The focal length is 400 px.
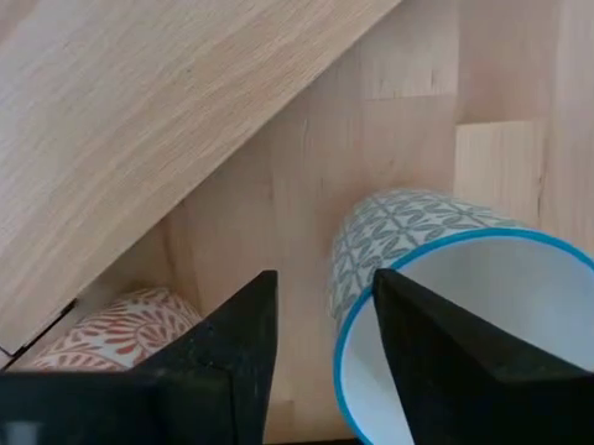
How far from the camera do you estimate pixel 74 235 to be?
0.546 feet

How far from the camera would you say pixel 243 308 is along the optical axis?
0.260 feet

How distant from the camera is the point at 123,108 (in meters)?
0.15

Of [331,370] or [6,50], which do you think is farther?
[331,370]

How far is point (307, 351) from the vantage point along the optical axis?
237mm

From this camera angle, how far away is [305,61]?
0.15 metres

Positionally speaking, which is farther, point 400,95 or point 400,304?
point 400,95

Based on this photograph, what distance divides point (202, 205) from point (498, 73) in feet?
0.53

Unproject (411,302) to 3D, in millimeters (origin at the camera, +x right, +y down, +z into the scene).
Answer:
(24, 17, 84)

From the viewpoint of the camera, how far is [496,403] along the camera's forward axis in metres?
0.06

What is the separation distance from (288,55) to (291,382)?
186 millimetres

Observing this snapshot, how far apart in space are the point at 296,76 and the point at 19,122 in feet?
0.36

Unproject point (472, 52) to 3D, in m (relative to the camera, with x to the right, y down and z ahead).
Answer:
(0.083, -0.081, 0.190)

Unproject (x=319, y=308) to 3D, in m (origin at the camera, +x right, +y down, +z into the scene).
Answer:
(0.013, 0.049, 0.229)

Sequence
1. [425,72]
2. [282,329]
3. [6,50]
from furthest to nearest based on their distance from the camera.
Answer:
[282,329] > [425,72] > [6,50]

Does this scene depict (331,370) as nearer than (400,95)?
No

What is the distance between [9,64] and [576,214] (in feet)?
0.89

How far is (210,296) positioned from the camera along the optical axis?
22.6cm

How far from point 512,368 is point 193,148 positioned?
13.3 centimetres

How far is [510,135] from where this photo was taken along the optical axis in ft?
0.66

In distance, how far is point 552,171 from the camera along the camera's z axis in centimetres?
20.6

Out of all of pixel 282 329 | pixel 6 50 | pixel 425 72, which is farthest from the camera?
pixel 282 329

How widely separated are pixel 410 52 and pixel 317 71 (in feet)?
0.22
